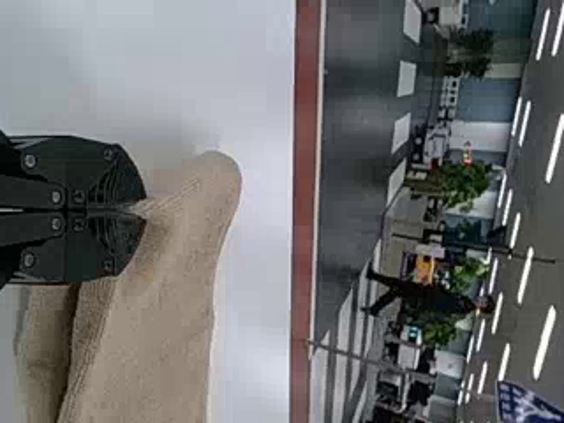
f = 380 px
nearer the camera, point (300, 226) or point (215, 362) = point (215, 362)
point (335, 325) range from camera (meters) = 4.56
camera proximity point (258, 245) vs point (348, 219) = point (258, 245)
nearer of point (272, 362) and point (321, 238) = point (272, 362)
point (348, 219) / point (300, 226) distance (meters) = 1.41
